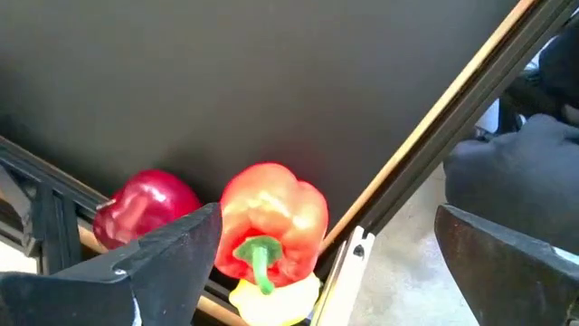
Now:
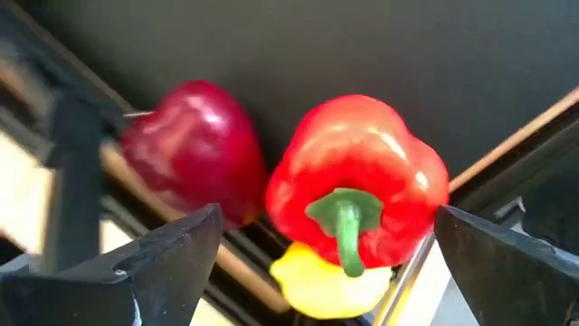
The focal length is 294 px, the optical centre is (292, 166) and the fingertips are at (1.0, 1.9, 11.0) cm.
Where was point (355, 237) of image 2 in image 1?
[265, 267]
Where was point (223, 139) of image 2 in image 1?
[170, 212]
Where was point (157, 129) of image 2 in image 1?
[120, 214]
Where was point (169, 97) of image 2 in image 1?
[127, 187]
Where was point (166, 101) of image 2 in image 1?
[125, 191]
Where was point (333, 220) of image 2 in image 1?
[251, 258]
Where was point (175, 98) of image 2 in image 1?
[132, 187]
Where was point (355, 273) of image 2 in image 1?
[267, 292]
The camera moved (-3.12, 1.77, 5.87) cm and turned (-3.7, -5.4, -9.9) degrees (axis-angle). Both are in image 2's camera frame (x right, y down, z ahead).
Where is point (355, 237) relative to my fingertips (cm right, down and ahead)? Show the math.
In image 1: (265, 267)
Lens distortion: small
Corrected for the turn = (265, 267) rotated by (3.7, 5.4, 9.9) degrees = (278, 242)
Parallax in x = 278 − 355 = -77 px
Pixels from centre = 278 − 292 = -14 px
Depth = (focal length × move right − pixels from centre × move ahead) / parallax = (294 × (-3.12) − (-14) × 5.87) / (-77) = (-917.28 − (-82.18)) / (-77) = -835.1 / (-77) = 10.8 cm
Right of the camera = (x − centre x) × depth / focal length = (355 − 292) × 10.8 / 294 = 2.3 cm
Down from the camera = (y − centre y) × depth / focal length = (237 − 166) × 10.8 / 294 = 2.6 cm
Offset = (right, down, depth) − fingertips = (2.3, 2.6, 10.8) − (1.0, 1.9, 11.0) = (1.3, 0.7, -0.2) cm
Between the fingers? yes
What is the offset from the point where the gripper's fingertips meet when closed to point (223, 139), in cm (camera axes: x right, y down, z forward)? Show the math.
In image 1: (170, 212)
Lens distortion: small
Corrected for the turn = (170, 212) rotated by (3.7, 5.4, 9.9) degrees = (198, 173)
Parallax in y = 173 − 139 = 34 px
Pixels from centre = 173 − 166 = 7 px
Depth = (focal length × move down − pixels from centre × move ahead) / parallax = (294 × 1.77 − 7 × 5.87) / 34 = (520.38 − 41.09) / 34 = 479.29 / 34 = 14.1 cm
Right of the camera = (x − centre x) × depth / focal length = (223 − 292) × 14.1 / 294 = -3.3 cm
Down from the camera = (y − centre y) × depth / focal length = (139 − 166) × 14.1 / 294 = -1.3 cm
Offset = (right, down, depth) − fingertips = (-3.3, -1.3, 14.1) − (1.0, 1.9, 11.0) = (-4.3, -3.2, 3.1) cm
Between the fingers? no
